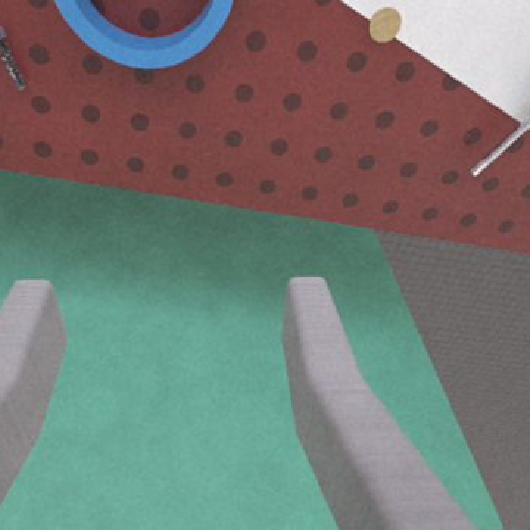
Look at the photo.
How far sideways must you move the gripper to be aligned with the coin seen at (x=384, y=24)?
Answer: For the coin seen at (x=384, y=24): 109 mm right.
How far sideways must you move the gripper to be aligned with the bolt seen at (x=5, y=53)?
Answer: For the bolt seen at (x=5, y=53): 108 mm left.
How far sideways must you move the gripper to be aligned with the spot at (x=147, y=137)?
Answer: For the spot at (x=147, y=137): 32 mm left.
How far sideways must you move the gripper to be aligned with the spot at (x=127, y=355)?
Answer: For the spot at (x=127, y=355): 77 mm left.
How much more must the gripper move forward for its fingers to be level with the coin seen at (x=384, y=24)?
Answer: Approx. 215 mm.
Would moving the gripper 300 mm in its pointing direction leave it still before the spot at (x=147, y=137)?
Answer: no
